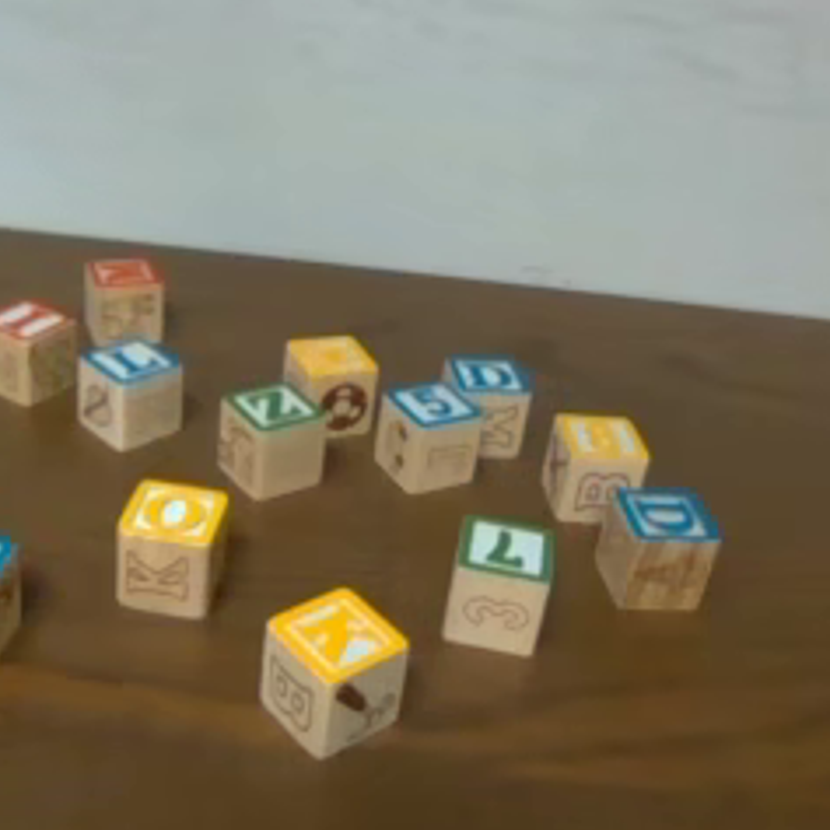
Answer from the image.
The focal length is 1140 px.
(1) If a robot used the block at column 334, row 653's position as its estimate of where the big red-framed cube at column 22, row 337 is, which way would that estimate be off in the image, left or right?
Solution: right
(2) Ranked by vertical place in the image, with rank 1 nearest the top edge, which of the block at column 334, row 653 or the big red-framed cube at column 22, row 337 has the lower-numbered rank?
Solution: the big red-framed cube
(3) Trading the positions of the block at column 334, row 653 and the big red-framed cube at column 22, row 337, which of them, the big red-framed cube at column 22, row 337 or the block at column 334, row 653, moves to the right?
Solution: the big red-framed cube
